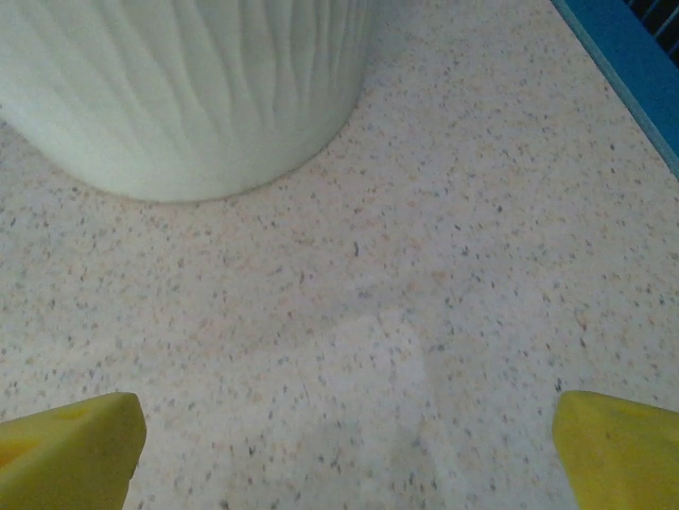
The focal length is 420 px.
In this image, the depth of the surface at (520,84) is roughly 27.5 centimetres.
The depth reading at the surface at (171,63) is 14.8 centimetres.
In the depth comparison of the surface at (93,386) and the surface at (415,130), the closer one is the surface at (93,386).
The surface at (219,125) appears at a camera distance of 18.2 centimetres.
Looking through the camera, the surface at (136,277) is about 21.2 centimetres away.
